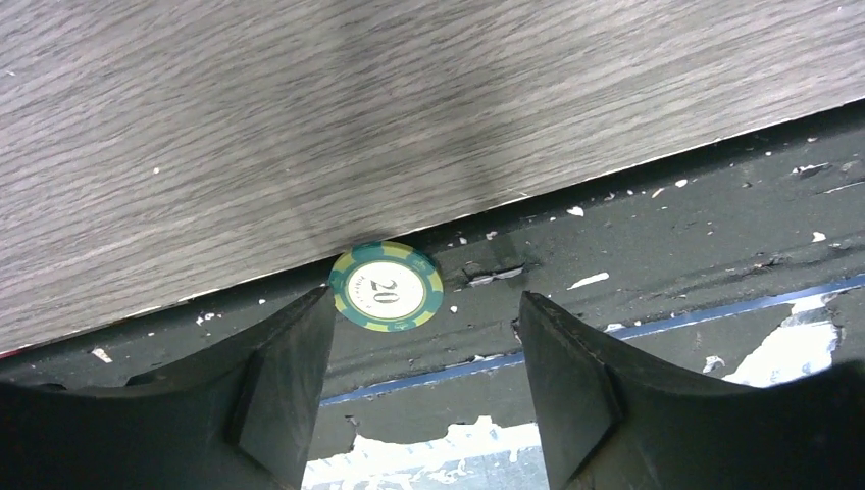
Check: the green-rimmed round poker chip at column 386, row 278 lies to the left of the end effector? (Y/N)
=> Y
